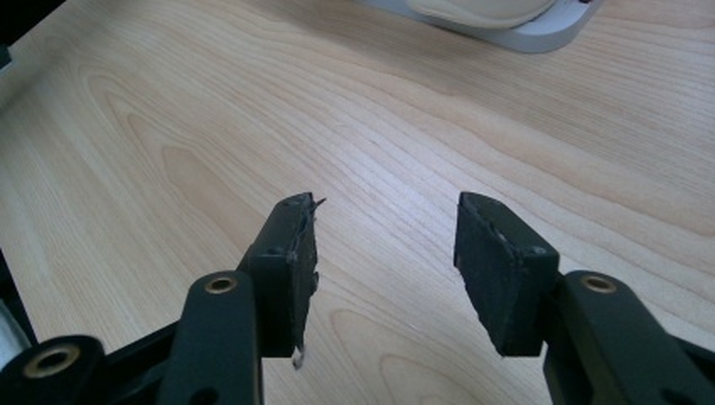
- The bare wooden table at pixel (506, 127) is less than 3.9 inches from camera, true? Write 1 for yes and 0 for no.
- 0
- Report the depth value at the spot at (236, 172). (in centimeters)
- 22.3 centimeters
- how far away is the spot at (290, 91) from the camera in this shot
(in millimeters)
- 242 millimeters
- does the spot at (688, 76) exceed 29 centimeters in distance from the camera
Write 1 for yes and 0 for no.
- 0
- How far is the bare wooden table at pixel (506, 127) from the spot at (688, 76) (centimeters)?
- 8.3 centimeters
